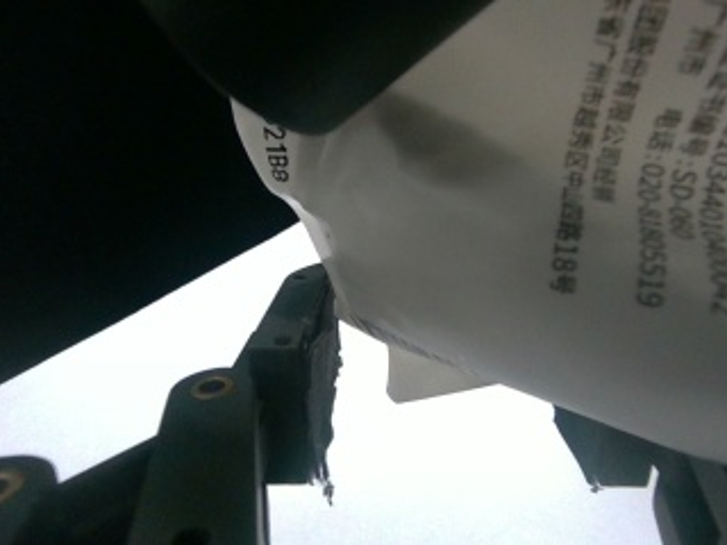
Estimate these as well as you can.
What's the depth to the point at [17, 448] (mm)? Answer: 282mm
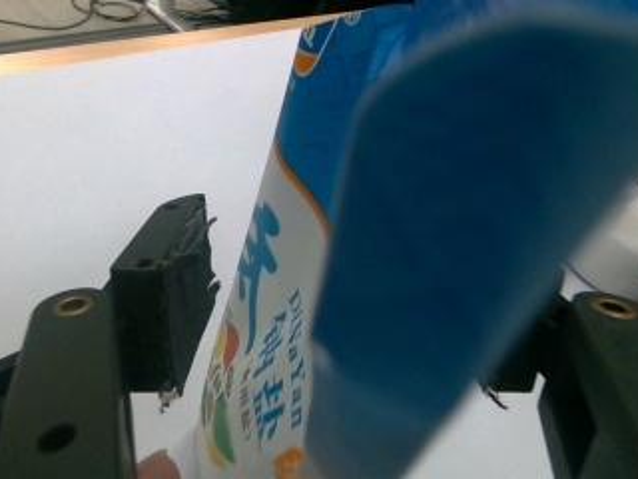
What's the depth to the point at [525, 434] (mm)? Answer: 233mm
